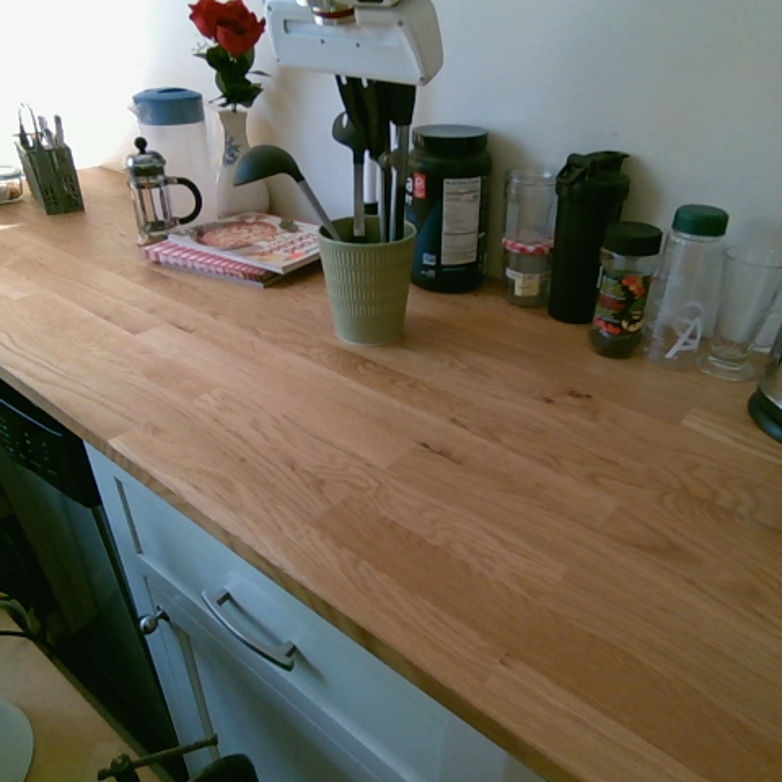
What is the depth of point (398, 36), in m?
0.613
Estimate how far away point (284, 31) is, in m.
0.684
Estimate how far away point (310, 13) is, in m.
0.649
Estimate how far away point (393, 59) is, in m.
0.635
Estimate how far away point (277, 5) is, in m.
0.663
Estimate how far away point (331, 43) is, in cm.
66.1
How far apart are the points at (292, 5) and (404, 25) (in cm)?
14.0
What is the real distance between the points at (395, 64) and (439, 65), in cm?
4.4
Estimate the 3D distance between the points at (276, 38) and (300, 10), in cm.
5.5
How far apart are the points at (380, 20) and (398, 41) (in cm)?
2.5
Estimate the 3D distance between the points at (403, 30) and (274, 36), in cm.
17.6
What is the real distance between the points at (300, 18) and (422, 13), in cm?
14.0
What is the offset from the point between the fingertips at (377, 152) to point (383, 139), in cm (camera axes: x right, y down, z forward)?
0.8, -1.0, -1.5
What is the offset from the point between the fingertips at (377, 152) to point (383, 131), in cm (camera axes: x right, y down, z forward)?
0.8, -1.6, -2.2
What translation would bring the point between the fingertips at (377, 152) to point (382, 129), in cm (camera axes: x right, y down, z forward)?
0.7, -1.6, -2.7
